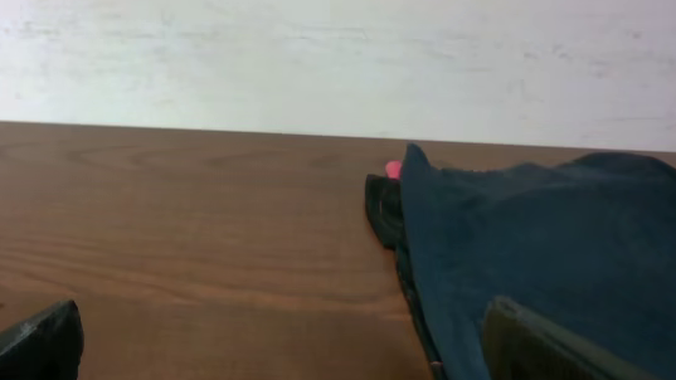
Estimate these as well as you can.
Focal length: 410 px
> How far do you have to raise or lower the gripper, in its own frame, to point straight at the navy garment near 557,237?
Move 12.6 cm down.
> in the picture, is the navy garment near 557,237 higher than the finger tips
Yes.
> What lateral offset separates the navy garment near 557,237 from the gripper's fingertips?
Something like 25.1 cm right.
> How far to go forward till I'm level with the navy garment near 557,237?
24.5 cm forward.
